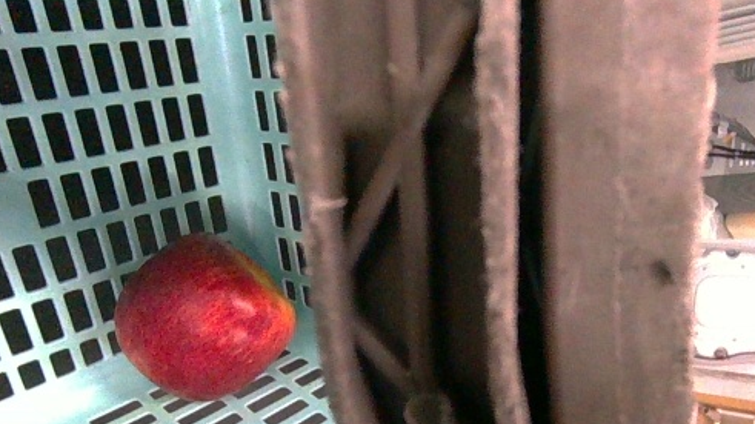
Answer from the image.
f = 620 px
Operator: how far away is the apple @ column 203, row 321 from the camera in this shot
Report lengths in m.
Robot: It's roughly 0.255 m from the lens.
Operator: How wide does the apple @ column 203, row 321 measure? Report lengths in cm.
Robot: Around 6.8 cm across.
